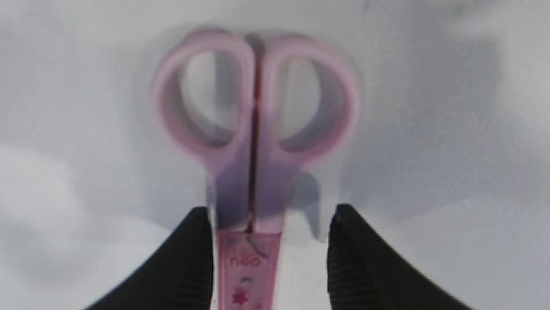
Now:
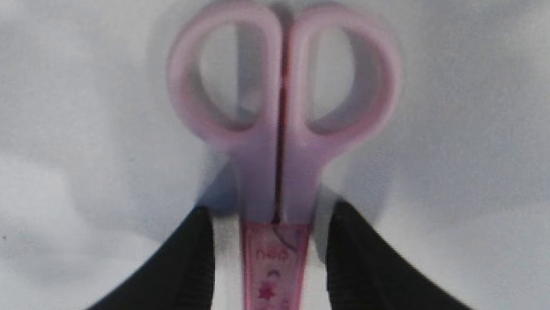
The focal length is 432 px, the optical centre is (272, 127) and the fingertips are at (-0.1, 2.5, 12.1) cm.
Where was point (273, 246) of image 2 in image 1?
[246, 254]
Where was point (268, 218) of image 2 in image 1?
[242, 227]
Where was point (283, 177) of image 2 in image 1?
[256, 190]
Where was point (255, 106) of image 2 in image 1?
[230, 125]
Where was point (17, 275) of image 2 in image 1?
[14, 271]
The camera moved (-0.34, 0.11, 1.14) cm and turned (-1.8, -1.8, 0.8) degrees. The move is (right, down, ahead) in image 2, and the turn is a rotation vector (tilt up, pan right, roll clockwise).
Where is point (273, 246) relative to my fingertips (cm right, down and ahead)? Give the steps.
In image 1: (246, 254)
Lens distortion: small
Without the rotation = (246, 254) rotated by (1.8, 1.8, -0.8) degrees = (261, 239)
Shift in x = 261 - 273 = -12 px
Pixels from centre = 261 - 272 = -11 px
Depth = (focal length * move right - pixels from centre * move ahead) / shift = (432 * (-0.34) - (-11) * 1.14) / (-12) = (-146.88 - (-12.54)) / (-12) = -134.34 / (-12) = 11.2 cm
Right of the camera = (x - centre x) * depth / focal length = (273 - 272) * 11.2 / 432 = 0.0 cm
Down from the camera = (y - centre y) * depth / focal length = (246 - 127) * 11.2 / 432 = 3.1 cm
Offset = (right, down, depth) - fingertips = (0.0, 3.1, 11.2) - (-0.1, 2.5, 12.1) = (0.1, 0.6, -0.9) cm
Is that point where the fingertips would close? yes
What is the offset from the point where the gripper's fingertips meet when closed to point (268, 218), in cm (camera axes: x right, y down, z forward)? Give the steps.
In image 1: (242, 227)
Lens distortion: small
Without the rotation = (242, 227) rotated by (1.8, 1.8, -0.8) degrees = (257, 213)
Shift in x = 257 - 268 = -11 px
Pixels from centre = 257 - 272 = -15 px
Depth = (focal length * move right - pixels from centre * move ahead) / shift = (432 * (-0.34) - (-15) * 1.14) / (-11) = (-146.88 - (-17.1)) / (-11) = -129.78 / (-11) = 11.8 cm
Right of the camera = (x - centre x) * depth / focal length = (268 - 272) * 11.8 / 432 = -0.1 cm
Down from the camera = (y - centre y) * depth / focal length = (218 - 127) * 11.8 / 432 = 2.5 cm
Offset = (right, down, depth) - fingertips = (-0.1, 2.5, 11.8) - (-0.1, 2.5, 12.1) = (0.0, 0.0, -0.3) cm
Is that point where the fingertips would close? yes
